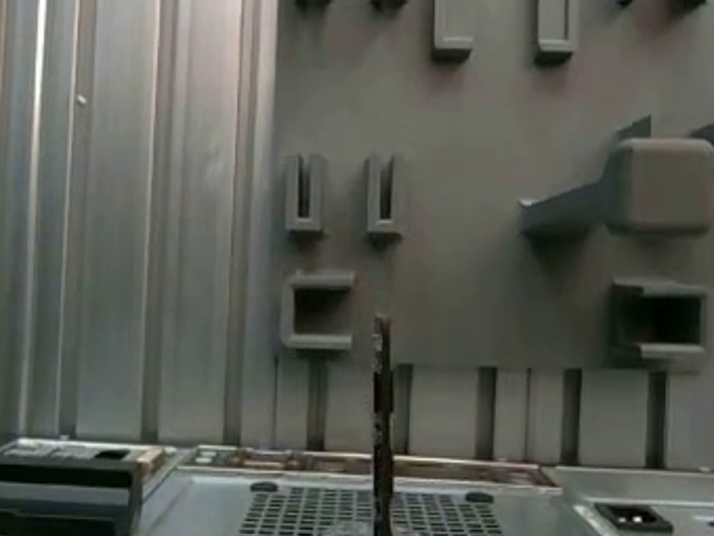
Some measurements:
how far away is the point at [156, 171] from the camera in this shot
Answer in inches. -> 15.4 inches.
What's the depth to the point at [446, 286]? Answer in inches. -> 15.3 inches.
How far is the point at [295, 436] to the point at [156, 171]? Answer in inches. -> 5.5 inches.
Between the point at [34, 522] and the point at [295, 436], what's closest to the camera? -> The point at [34, 522].
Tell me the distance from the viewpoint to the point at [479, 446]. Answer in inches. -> 15.4 inches.
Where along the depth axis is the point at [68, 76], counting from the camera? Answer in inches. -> 15.4 inches.
